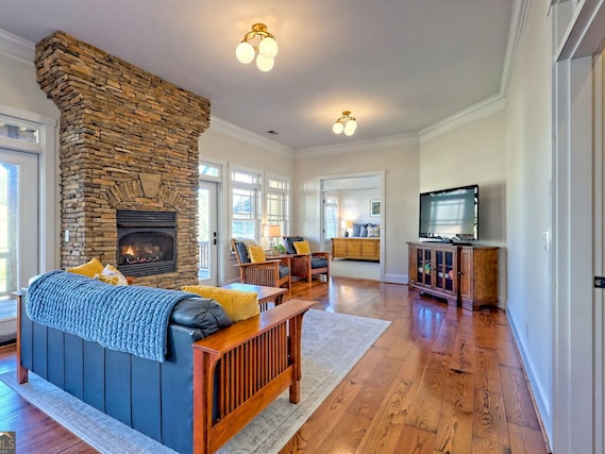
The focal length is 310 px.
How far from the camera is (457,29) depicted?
9.47 ft

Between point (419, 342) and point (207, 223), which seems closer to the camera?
point (419, 342)

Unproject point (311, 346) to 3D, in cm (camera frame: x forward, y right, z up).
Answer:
(293, 8, -113)

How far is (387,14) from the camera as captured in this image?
266cm

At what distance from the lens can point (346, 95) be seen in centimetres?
428

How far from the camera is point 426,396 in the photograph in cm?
212

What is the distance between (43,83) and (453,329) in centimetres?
507

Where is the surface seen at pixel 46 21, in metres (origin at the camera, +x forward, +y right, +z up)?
(2.65, -2.29, 1.84)

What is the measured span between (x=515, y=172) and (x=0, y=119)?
5272mm

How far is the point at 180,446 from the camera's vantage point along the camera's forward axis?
1.36 meters

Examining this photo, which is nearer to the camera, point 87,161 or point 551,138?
point 551,138

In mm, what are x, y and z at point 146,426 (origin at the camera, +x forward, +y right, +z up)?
(1466, -763, -974)

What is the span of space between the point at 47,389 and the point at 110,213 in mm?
1821

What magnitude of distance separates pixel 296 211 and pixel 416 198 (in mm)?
2731

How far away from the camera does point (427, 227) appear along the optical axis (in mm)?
5311

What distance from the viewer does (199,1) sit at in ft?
7.99

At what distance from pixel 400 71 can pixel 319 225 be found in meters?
3.94

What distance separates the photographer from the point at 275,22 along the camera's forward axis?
2.72 metres

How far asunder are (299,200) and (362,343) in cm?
478

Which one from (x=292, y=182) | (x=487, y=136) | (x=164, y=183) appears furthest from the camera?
(x=292, y=182)

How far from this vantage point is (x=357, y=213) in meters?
10.8

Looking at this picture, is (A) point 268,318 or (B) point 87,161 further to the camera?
(B) point 87,161

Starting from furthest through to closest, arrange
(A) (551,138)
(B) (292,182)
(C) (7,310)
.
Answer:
1. (B) (292,182)
2. (C) (7,310)
3. (A) (551,138)
